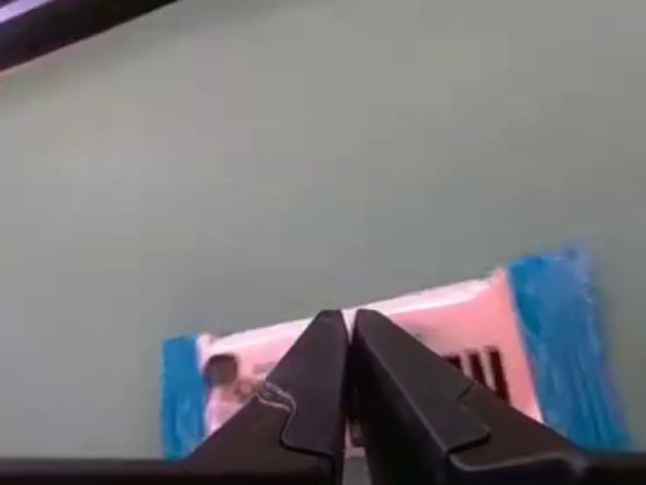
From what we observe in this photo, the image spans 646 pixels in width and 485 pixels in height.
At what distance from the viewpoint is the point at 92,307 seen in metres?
0.16

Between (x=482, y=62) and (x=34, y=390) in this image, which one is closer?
(x=482, y=62)

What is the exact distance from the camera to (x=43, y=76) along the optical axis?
0.625 feet

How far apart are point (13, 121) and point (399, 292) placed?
0.491 feet

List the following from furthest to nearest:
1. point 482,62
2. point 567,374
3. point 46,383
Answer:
1. point 46,383
2. point 482,62
3. point 567,374

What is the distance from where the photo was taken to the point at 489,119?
0.12 m

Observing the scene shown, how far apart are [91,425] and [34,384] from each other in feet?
0.09

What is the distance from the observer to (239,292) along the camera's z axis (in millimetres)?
136

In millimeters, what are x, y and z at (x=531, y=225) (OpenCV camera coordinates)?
(39, -3, 109)

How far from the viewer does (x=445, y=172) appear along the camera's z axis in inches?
4.69

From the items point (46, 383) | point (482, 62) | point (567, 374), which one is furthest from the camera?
point (46, 383)

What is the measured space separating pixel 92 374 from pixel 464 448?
11.8 centimetres

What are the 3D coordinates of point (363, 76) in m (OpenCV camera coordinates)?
(0.009, -0.038, 0.134)

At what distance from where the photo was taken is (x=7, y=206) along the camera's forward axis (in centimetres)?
18.4

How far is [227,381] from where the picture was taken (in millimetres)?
130

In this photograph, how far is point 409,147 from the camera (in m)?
0.12

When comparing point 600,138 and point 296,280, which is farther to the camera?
point 296,280

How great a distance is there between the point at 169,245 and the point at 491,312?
3.25 inches

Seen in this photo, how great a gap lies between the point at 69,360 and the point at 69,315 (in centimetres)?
1.2

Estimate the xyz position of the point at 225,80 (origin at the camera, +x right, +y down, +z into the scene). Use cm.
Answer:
(-2.6, -4.3, 15.3)

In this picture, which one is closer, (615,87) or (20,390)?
(615,87)

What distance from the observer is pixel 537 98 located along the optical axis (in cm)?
11.4
